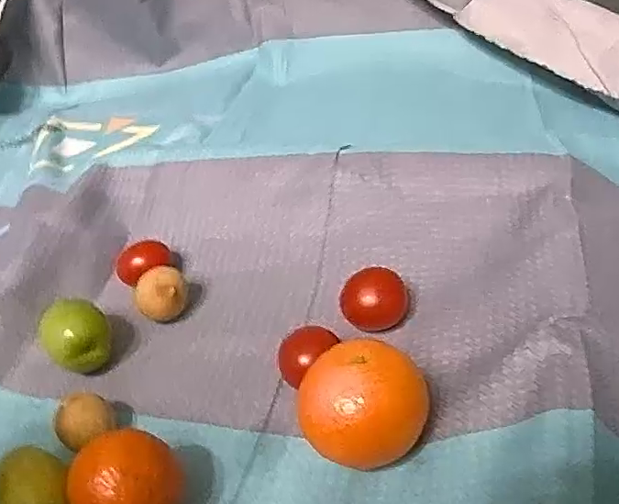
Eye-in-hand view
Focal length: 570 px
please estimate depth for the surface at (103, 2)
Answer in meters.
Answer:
0.524 meters
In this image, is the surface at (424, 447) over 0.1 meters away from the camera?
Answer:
yes
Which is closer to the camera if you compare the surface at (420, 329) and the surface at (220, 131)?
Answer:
the surface at (420, 329)
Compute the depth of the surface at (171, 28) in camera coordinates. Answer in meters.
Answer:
0.537 meters
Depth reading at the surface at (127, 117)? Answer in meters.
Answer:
0.488 meters
